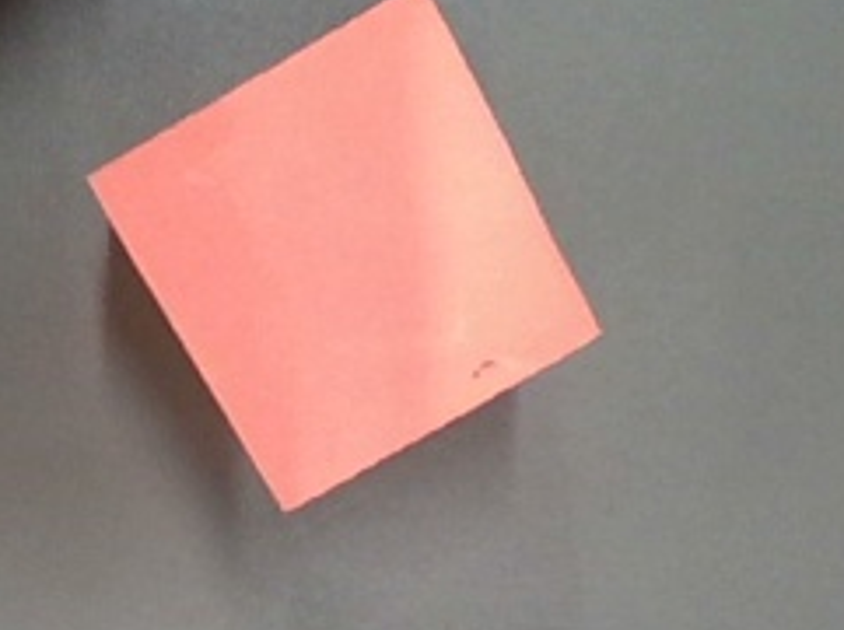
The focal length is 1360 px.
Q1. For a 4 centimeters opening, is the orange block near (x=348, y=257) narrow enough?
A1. no

